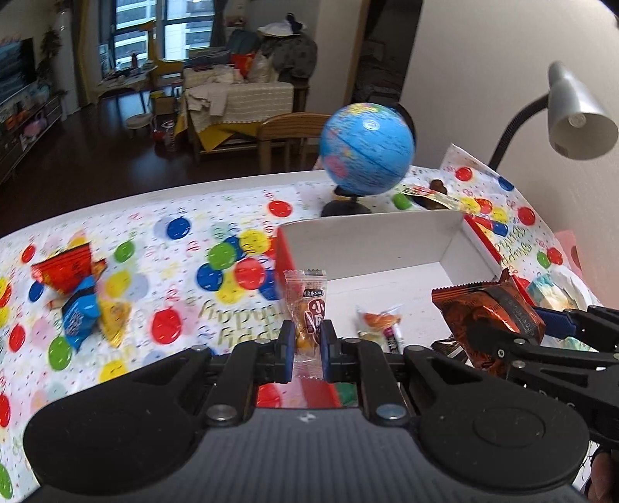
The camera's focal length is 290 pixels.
### Estimate the real-world distance between the surface at 471,144 and the surface at 290,108. In centimetres, please.
133.3

### Figure out whether the surface at 464,417 or the surface at 290,108 is nearer the camera.
surface at 464,417

### Looking at this photo, is the surface at 471,144 farther from the camera than the surface at 144,125?
no

### Tell me if the surface at 272,458 is nearer to the camera than 3 cm.
no

### I need the actual distance from the surface at 144,125 to the surface at 272,458, not the on-screen one. In centimetres, please.
290.3

### I want to know how far the surface at 363,236 is from the camera. In centimetres, please.
35.3

### depth from camera for the surface at 366,278
In centimetres, please.
40.5

